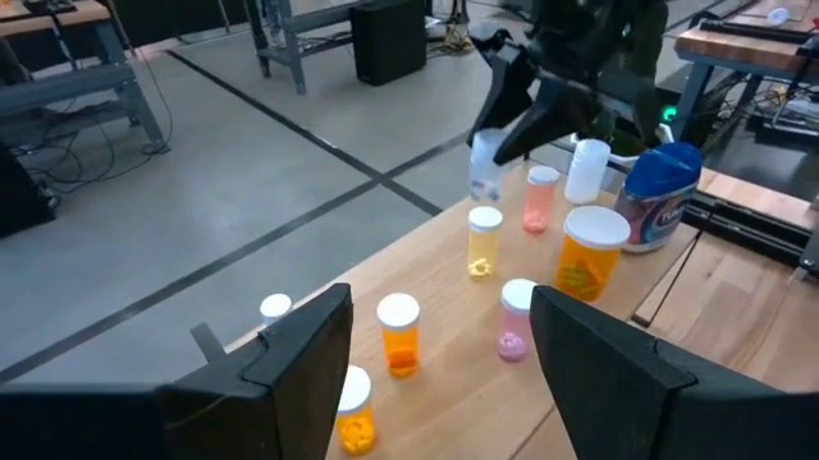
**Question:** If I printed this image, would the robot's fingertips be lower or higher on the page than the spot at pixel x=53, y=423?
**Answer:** The robot's fingertips are higher in the image.

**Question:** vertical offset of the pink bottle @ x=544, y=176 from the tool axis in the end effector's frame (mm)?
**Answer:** Shift 24 mm down.

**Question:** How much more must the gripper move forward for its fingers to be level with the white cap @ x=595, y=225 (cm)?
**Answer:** About 19.6 cm.

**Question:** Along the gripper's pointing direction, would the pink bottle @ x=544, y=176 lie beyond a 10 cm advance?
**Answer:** Yes

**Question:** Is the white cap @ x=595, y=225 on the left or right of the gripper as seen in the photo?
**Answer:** From what I can see, right.

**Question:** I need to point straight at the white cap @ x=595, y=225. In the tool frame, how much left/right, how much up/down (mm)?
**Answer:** Move 126 mm to the right and 45 mm down.

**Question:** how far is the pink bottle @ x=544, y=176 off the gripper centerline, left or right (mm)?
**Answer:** I'd say 107 mm to the right.

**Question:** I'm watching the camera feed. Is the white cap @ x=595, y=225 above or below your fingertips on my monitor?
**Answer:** In the frame, the white cap @ x=595, y=225 is above the fingertips.

